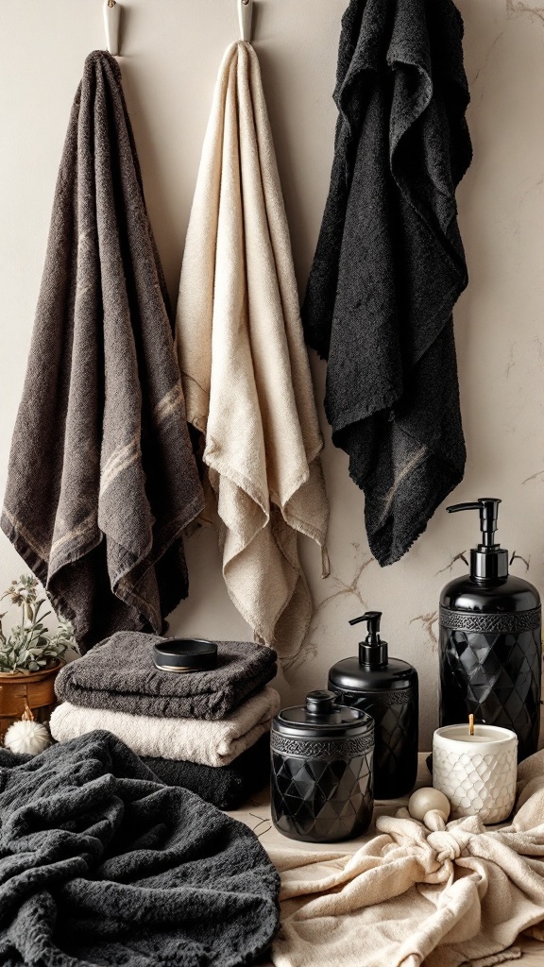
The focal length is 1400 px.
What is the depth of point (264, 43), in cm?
143.9
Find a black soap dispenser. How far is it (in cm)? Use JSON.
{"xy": [492, 640], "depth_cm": 128.1}
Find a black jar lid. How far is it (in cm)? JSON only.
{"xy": [322, 719], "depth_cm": 116.5}
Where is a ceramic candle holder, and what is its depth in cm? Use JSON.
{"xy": [476, 770], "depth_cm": 119.7}
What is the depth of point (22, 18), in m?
1.452
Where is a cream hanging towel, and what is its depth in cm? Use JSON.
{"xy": [248, 365], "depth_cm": 139.2}
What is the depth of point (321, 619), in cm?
148.2
